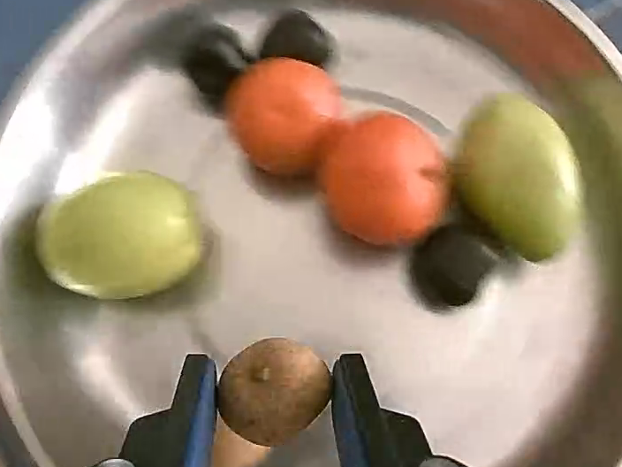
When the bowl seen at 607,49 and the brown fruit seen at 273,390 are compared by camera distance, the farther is the bowl.
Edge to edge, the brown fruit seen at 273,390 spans 26 millimetres.
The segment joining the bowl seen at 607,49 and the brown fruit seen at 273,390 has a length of 161 millimetres.
